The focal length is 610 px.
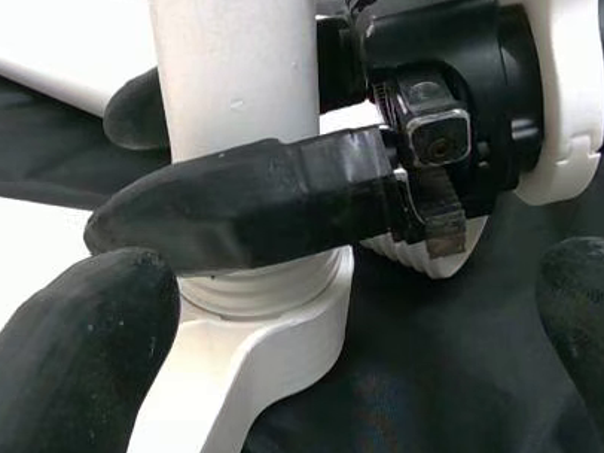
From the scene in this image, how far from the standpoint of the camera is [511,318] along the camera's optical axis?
205 mm

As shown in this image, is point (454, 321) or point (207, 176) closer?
point (207, 176)

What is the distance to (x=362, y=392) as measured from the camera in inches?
7.16

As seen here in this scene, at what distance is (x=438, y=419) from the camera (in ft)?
0.566

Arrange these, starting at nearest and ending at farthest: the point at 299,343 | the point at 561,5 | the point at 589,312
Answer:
the point at 589,312 → the point at 561,5 → the point at 299,343

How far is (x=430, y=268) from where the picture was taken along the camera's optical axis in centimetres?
21.0

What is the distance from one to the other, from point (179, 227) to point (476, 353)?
11.4 cm

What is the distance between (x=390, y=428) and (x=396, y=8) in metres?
0.112

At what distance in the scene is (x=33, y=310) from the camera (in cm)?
7.3

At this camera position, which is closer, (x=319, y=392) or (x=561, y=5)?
(x=561, y=5)

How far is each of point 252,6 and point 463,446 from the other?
126mm

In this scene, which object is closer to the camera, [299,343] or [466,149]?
[466,149]

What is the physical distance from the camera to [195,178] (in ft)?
0.397

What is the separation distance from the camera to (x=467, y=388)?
0.181 meters

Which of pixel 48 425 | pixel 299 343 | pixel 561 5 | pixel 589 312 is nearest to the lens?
pixel 48 425

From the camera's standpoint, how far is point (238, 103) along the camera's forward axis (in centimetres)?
12.9

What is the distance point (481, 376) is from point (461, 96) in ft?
0.317

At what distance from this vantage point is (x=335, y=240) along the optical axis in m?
0.124

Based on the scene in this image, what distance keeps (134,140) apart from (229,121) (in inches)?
2.60

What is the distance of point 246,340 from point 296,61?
7.4 cm

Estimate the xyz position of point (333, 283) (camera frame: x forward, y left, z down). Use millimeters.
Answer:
(176, -9, 17)

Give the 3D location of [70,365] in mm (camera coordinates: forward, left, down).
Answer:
(65, 25, 15)

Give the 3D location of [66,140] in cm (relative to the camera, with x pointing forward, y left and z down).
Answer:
(29.0, 11.3, -4.1)
